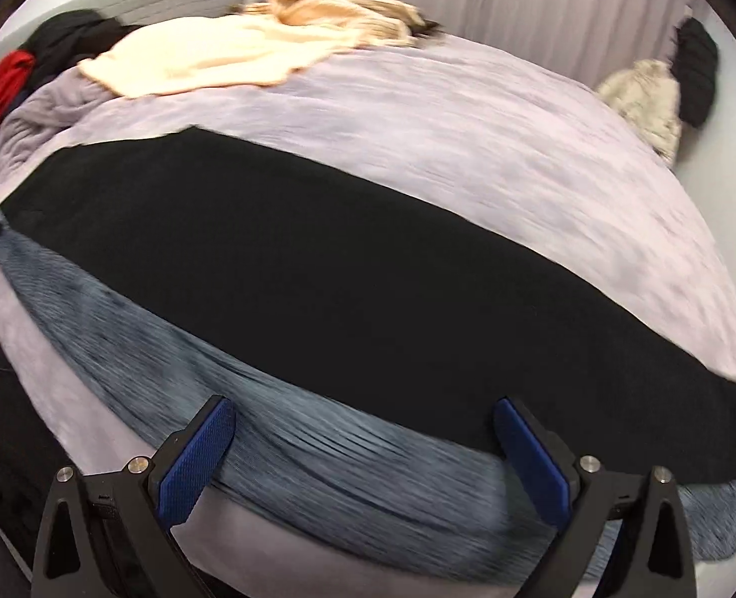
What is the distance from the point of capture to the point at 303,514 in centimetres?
8.3

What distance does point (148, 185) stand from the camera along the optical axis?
0.18 metres

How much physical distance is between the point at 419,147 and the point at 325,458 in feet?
0.78

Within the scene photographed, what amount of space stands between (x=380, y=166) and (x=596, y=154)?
38.3cm

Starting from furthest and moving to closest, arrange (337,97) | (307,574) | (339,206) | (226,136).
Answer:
(337,97) > (226,136) > (339,206) > (307,574)

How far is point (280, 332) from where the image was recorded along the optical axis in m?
0.12

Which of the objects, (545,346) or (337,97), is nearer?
(545,346)

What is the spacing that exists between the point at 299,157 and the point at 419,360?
168mm

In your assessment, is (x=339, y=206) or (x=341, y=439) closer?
(x=341, y=439)

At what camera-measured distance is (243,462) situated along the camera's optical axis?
0.302 ft

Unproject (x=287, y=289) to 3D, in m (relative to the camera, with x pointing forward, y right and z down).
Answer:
(0.136, -0.036, -0.004)

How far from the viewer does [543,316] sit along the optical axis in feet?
0.46

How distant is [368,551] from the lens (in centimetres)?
7.7

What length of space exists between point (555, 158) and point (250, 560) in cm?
41.1

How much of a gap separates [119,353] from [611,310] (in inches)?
10.54

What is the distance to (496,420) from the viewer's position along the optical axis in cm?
10.4

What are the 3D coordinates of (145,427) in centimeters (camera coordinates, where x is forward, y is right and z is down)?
(9.1, -8.8, 5.0)

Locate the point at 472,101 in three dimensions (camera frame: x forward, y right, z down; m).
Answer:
(0.354, 0.149, -0.282)

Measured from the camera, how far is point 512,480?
0.09 meters

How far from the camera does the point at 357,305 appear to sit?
133 millimetres

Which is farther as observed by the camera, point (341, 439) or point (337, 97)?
point (337, 97)

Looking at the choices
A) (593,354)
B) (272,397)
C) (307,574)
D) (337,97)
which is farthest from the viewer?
(337,97)

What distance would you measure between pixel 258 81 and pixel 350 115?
0.20 metres
